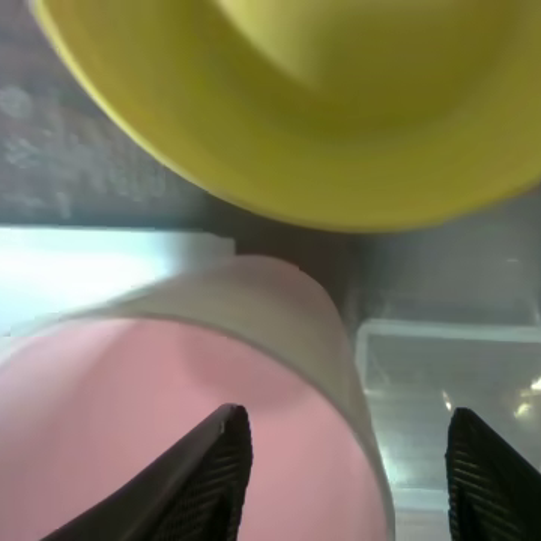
Input: how far in front of the tool tip is the yellow bowl @ column 362, row 104, along the approach
Round it.
Output: 8 centimeters
Input: What's the horizontal offset of the pink cup @ column 137, row 421 from the tool tip in this view? Round it.
Output: Left 6 centimeters
Input: Depth estimate for the pink cup @ column 137, row 421, please. Round it.
Output: 14 centimeters
Input: In the wrist-mounted camera's picture, how far above or below the tool's aim does the yellow bowl @ column 362, row 104 appear? Round it.
Output: Up 6 centimeters
